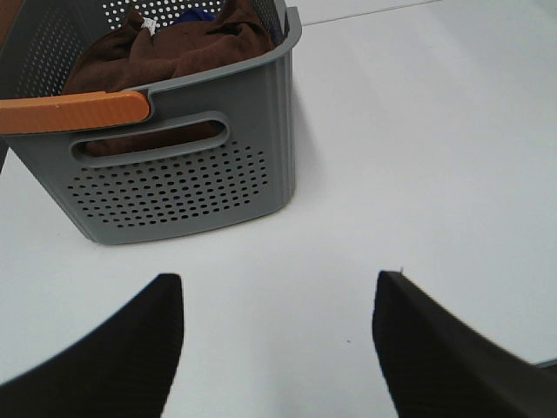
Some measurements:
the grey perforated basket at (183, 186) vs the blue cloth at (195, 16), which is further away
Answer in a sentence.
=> Out of the grey perforated basket at (183, 186) and the blue cloth at (195, 16), the one further from the camera is the blue cloth.
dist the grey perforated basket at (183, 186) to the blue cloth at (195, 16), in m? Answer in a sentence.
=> Measured point to point, the grey perforated basket at (183, 186) and the blue cloth at (195, 16) are 0.338 m apart.
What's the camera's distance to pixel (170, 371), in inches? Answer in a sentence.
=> From where the picture was taken, pixel (170, 371) is about 4.2 in away.
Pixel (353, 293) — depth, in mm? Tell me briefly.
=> In camera coordinates, pixel (353, 293) has a depth of 395 mm.
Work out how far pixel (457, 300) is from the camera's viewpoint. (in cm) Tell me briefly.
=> In camera coordinates, pixel (457, 300) has a depth of 38.2 cm.
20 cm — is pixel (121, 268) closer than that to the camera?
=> no
